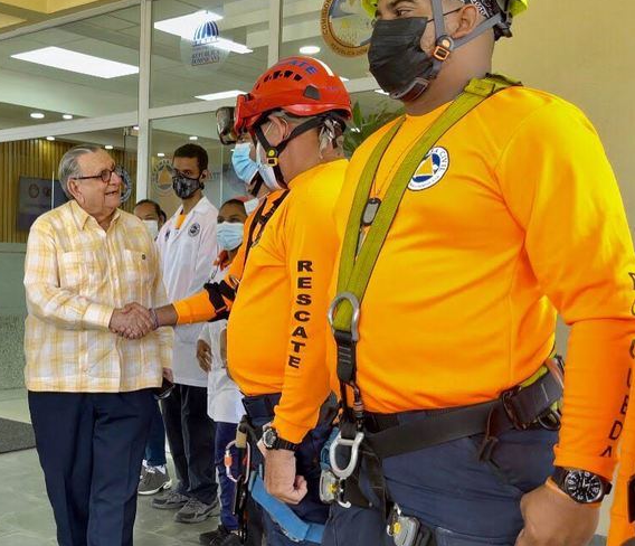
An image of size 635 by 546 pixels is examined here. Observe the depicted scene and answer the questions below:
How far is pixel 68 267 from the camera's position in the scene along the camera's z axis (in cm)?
332

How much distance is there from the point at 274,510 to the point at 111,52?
5.77 m

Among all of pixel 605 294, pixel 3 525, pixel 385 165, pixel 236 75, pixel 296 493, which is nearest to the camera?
pixel 605 294

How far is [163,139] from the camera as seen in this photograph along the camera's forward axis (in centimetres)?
663

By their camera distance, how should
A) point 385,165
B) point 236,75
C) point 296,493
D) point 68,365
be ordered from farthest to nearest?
point 236,75 → point 68,365 → point 296,493 → point 385,165

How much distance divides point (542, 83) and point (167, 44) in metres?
3.65

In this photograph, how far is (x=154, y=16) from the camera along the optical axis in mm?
6712

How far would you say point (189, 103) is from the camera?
6.40 m

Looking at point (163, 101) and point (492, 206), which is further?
point (163, 101)

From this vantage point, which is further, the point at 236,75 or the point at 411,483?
the point at 236,75

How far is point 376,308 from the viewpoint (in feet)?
5.08

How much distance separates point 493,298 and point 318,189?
34.9 inches

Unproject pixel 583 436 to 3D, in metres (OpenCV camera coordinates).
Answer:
(0.43, 0.26, 1.27)

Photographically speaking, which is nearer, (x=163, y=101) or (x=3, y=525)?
(x=3, y=525)

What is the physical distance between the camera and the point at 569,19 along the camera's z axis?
4009 mm

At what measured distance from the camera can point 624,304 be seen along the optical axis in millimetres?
1295

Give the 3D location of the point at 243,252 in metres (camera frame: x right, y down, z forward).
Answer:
(-0.27, -0.07, 2.82)

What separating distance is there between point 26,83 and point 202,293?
18.2 feet

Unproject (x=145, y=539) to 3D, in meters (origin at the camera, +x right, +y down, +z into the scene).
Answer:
(-0.91, 1.42, 4.20)

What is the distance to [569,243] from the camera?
4.34 feet

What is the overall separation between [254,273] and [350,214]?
28.9 inches

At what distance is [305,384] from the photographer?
202 centimetres

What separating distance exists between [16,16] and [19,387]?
3719 mm
